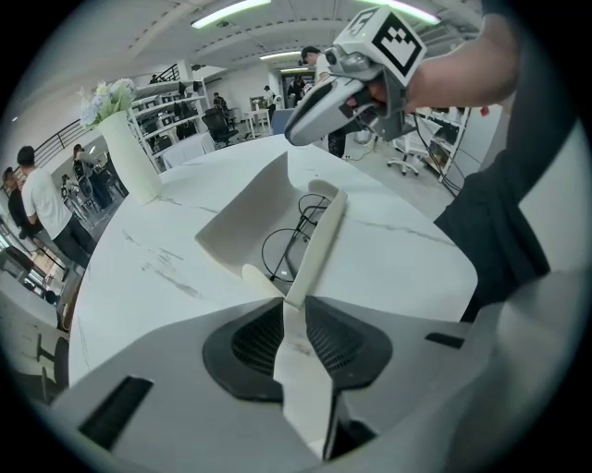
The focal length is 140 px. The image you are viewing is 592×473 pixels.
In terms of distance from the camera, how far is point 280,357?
87mm

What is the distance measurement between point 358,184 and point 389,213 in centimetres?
8.3

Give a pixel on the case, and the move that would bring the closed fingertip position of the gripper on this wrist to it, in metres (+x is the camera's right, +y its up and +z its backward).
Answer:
[250,223], offset (-0.056, 0.064, -0.041)

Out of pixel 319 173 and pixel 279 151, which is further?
pixel 279 151

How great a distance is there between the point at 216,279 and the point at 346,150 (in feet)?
10.046

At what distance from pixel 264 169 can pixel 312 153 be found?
236 millimetres

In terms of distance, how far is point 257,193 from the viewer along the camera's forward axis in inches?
6.14

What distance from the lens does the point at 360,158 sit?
2.153 m

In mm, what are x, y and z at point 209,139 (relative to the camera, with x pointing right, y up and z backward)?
(-1334, 1489, -1769)

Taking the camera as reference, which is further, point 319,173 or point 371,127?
point 319,173

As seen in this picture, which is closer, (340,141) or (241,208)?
(241,208)

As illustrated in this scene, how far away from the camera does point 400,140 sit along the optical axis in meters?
1.614

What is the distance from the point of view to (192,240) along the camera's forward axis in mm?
170

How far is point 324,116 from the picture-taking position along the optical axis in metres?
0.120

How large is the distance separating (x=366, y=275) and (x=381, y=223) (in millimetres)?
84

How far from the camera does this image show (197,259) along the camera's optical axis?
0.495ft

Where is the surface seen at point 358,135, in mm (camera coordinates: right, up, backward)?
(1469, 2206, -2611)

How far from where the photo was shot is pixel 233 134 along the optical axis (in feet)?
8.672

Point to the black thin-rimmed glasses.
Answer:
[288,244]
